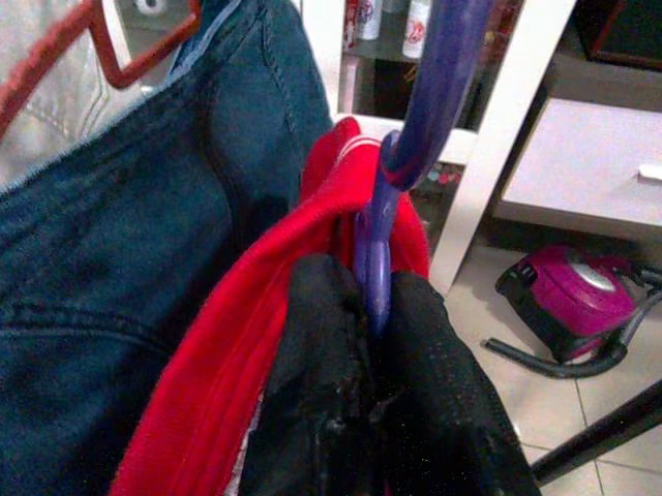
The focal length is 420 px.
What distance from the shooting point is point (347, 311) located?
0.070 m

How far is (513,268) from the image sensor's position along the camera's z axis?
995mm

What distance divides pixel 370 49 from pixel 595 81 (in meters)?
0.348

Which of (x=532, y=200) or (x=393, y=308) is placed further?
(x=532, y=200)

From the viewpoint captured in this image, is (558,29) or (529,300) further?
(529,300)

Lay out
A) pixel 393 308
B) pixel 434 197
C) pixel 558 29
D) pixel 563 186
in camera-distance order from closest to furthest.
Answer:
pixel 393 308 → pixel 558 29 → pixel 563 186 → pixel 434 197

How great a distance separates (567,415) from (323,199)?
999 mm

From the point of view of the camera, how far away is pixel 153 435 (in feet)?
0.337

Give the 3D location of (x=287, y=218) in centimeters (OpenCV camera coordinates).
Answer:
(-1.1, -0.6, 10.4)

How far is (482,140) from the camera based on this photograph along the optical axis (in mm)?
732

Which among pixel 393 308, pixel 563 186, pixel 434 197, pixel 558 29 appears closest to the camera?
pixel 393 308

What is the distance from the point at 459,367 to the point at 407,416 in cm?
1.1

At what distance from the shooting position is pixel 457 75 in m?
0.052

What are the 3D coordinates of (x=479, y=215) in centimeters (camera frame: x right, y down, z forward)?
(30.0, -5.8, 85.0)

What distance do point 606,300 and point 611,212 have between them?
0.199 metres

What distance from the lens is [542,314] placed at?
945 millimetres

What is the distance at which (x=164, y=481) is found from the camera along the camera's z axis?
0.342 ft

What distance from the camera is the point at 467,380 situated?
0.200 feet

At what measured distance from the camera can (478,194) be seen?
2.672 feet

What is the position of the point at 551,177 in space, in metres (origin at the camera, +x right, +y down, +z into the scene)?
(0.396, -0.120, 0.750)

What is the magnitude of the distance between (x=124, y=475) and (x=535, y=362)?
3.268ft

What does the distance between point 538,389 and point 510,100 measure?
624 millimetres

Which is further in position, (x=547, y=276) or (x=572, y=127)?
(x=547, y=276)
